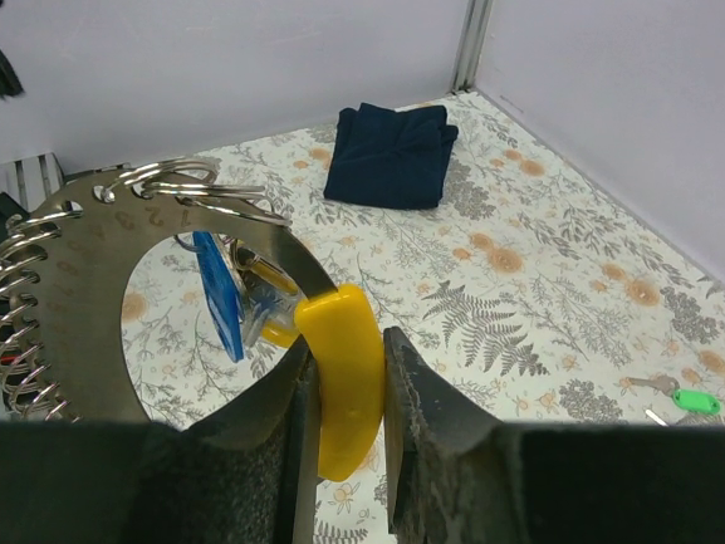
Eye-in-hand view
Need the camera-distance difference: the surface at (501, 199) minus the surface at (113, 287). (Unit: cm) The gap is 60.2 centimeters.
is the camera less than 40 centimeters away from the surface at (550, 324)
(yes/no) no
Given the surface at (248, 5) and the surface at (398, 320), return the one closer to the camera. The surface at (398, 320) is in front.
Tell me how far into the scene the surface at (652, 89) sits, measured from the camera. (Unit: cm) The depth is 65.3 centimeters.
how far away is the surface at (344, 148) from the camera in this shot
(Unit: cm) 73.3 centimeters.
